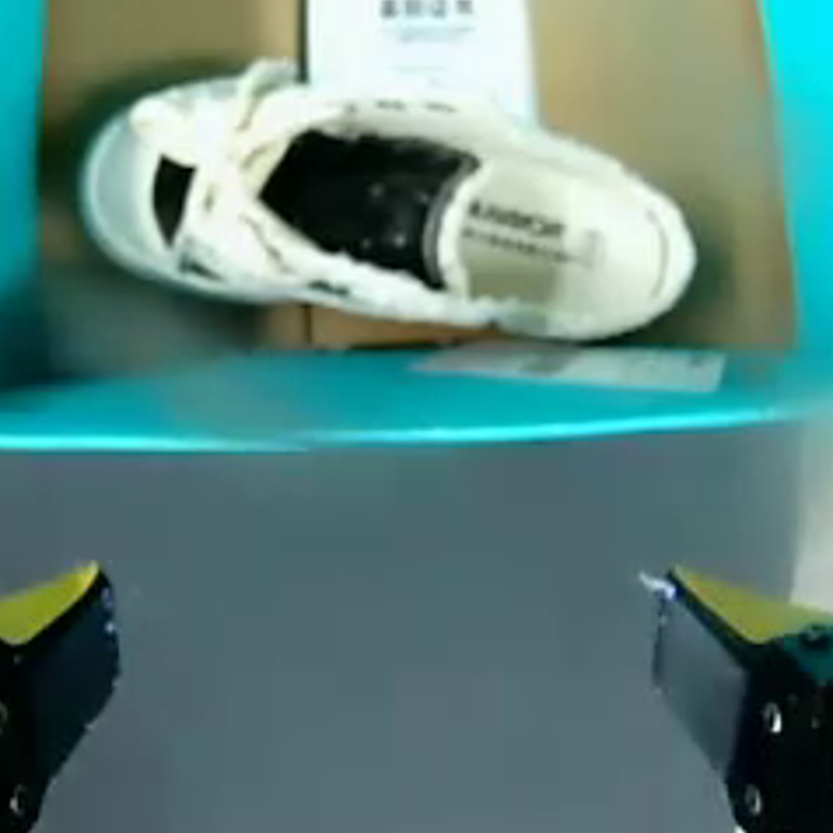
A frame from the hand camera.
Side to side, the width of the white shoe is about 7.9 cm.
